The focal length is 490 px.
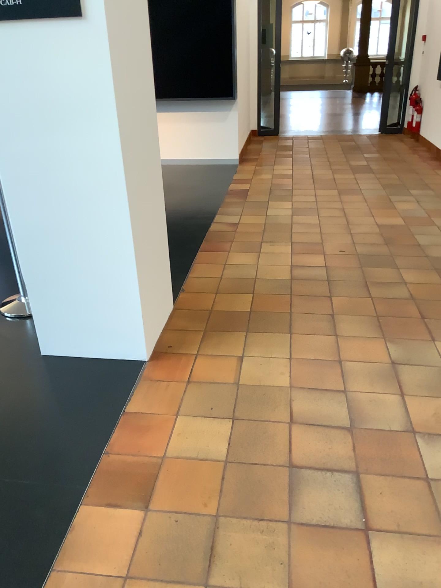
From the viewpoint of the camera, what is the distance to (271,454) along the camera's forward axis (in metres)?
1.93

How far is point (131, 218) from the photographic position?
7.32 feet

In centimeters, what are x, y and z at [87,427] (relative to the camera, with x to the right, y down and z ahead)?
(-57, 61, 212)

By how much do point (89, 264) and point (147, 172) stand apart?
1.84 feet

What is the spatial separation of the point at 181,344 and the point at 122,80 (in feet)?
4.52

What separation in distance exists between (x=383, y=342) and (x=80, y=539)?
70.2 inches

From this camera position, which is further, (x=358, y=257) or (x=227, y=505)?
(x=358, y=257)

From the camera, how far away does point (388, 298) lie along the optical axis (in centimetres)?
312

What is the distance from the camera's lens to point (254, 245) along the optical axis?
402cm

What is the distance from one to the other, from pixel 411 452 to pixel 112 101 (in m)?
1.85

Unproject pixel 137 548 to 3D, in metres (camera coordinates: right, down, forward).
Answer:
(-0.27, 0.85, 1.59)

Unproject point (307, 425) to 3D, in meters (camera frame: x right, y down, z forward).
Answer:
(0.38, 0.59, 2.08)

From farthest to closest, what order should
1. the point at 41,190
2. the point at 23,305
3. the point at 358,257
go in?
1. the point at 358,257
2. the point at 23,305
3. the point at 41,190

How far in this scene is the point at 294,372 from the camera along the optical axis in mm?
2430

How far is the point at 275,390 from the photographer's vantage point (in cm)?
230

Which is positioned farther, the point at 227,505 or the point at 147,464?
the point at 147,464

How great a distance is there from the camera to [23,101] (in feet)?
6.70

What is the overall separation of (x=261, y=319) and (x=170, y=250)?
1247 millimetres

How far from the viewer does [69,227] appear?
7.46 ft

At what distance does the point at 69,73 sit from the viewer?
1975 mm

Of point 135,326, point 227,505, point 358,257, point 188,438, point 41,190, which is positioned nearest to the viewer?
point 227,505

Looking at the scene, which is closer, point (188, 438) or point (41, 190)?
point (188, 438)

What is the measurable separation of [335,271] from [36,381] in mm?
2144
